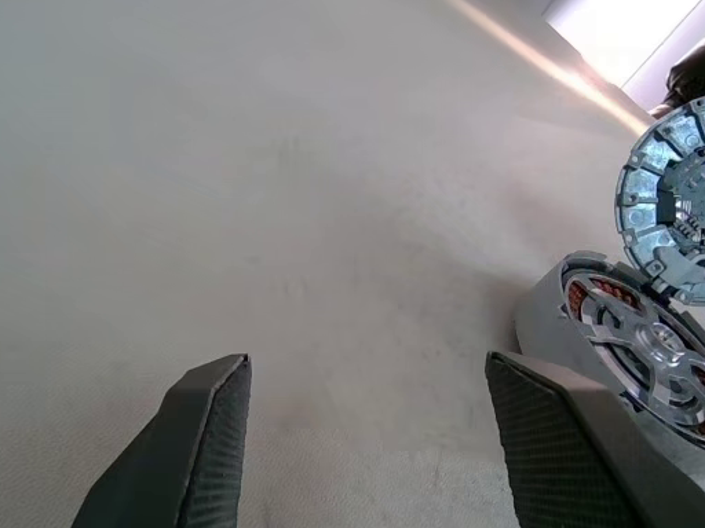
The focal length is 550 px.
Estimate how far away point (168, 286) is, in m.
0.149
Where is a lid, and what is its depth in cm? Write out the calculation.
Position in the image: (685, 180)
Edge pixels: (682, 107), (682, 301)
Size in pixels = 301 - 107 = 194 px
Physical size ≈ 7.3 cm
Distance from the camera = focal length * physical size / size in pixels = 550 * 7.3 / 194 = 20.7 cm
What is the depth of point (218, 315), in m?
0.151
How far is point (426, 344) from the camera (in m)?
0.187
